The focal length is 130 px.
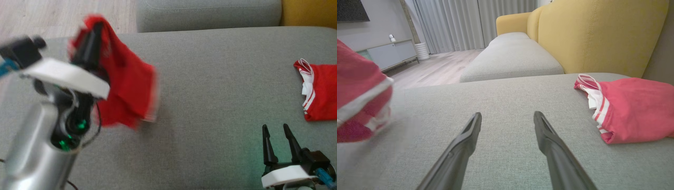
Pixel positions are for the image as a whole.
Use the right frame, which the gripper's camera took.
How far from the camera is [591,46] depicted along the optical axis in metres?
0.516

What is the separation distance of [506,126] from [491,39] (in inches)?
149.60

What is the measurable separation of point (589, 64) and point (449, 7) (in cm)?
384.4

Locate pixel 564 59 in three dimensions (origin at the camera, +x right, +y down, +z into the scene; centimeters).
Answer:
(31.6, -24.9, 69.8)

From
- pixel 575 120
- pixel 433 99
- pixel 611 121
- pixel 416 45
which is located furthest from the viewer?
pixel 416 45

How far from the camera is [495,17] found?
3269mm

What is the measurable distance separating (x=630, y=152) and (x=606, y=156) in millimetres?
37

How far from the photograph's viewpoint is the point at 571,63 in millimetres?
626

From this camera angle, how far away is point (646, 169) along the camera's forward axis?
0.509 feet

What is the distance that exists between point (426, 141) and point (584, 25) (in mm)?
658

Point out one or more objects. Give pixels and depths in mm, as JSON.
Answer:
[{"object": "yellow backrest", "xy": [600, 33], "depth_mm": 485}]

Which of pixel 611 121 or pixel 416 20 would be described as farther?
pixel 416 20

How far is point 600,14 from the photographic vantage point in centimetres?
45.3

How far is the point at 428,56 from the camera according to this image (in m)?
3.234

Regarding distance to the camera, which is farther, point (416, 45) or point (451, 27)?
point (451, 27)

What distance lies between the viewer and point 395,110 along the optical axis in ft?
1.094

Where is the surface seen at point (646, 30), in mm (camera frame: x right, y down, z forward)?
(533, -285, 457)

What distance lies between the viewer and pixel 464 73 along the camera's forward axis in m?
0.710
